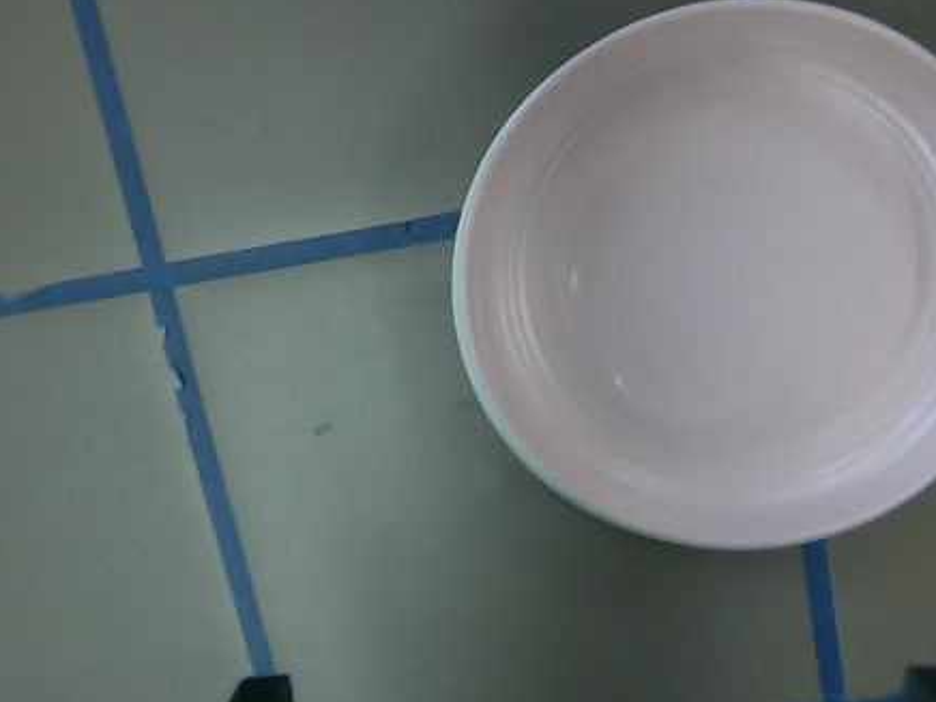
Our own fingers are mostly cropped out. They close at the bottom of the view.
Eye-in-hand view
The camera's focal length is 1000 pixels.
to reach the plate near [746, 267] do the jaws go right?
Yes.

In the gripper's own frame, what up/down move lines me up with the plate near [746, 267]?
The TCP, moving up or down in the gripper's own frame to center on the plate near [746, 267], needs to go 0.059 meters up.

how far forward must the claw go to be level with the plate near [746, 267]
Counting only the direction the gripper points, the plate near [746, 267] is ahead of the jaw tips by 0.230 meters.

